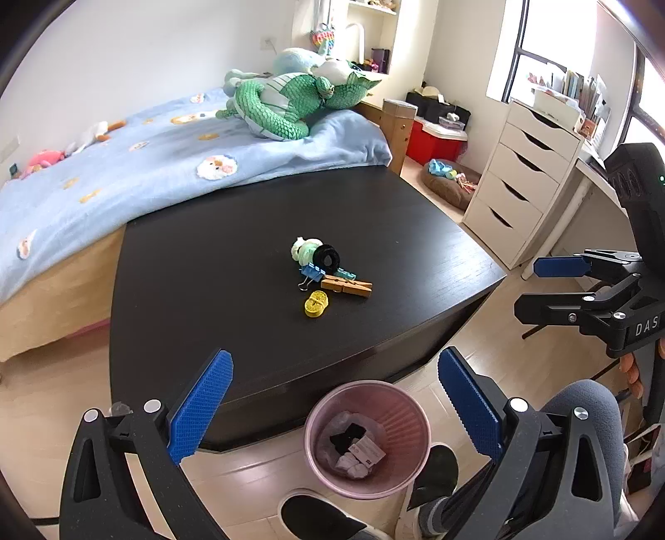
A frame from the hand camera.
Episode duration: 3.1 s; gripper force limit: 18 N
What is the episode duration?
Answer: 3.1 s
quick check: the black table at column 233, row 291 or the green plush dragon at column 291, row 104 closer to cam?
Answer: The black table.
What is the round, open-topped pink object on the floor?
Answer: It is a trash bin with a few bits of rubbish inside.
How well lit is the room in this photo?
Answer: The room is brightly lit, with strong daylight coming through the windows.
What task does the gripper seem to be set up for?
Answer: Clearing small items off a table
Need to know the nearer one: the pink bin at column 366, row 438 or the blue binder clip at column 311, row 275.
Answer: The blue binder clip.
